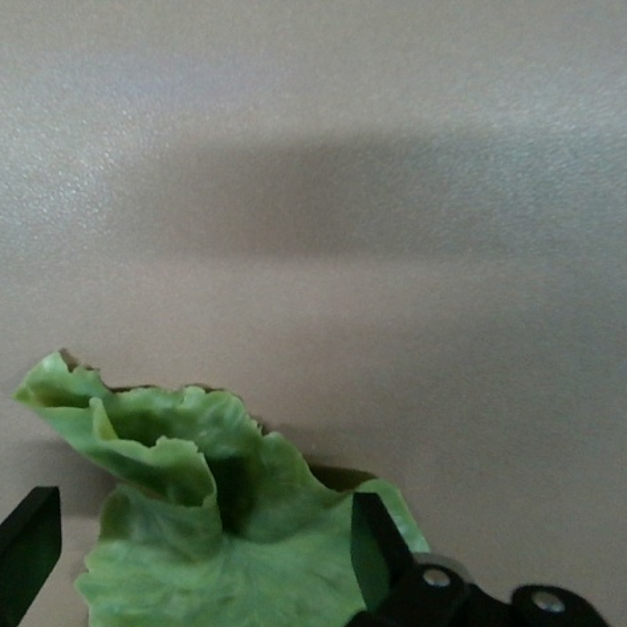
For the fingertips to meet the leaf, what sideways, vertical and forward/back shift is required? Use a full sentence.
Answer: From the current fingertip position, the leaf is reached by moving 0.6 cm to the right, 0.6 cm down and 0.2 cm back.
